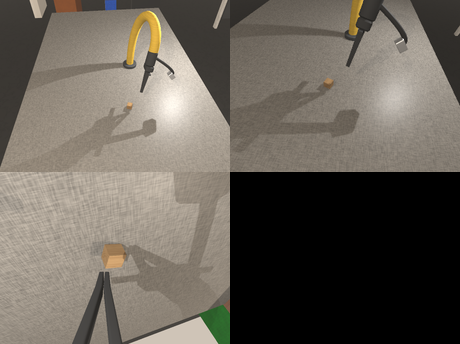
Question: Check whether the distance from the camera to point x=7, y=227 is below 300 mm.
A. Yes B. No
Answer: A

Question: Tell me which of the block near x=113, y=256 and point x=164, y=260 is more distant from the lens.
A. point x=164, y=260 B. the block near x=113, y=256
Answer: A

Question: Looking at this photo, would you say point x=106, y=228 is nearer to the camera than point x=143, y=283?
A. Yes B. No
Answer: A

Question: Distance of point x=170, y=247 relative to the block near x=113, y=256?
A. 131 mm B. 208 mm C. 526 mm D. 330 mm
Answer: A

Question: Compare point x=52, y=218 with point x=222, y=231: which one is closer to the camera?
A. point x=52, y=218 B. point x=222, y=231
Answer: A

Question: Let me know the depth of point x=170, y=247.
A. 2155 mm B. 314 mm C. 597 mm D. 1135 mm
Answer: B

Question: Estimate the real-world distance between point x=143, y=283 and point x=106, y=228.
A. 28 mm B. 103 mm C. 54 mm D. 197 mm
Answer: D

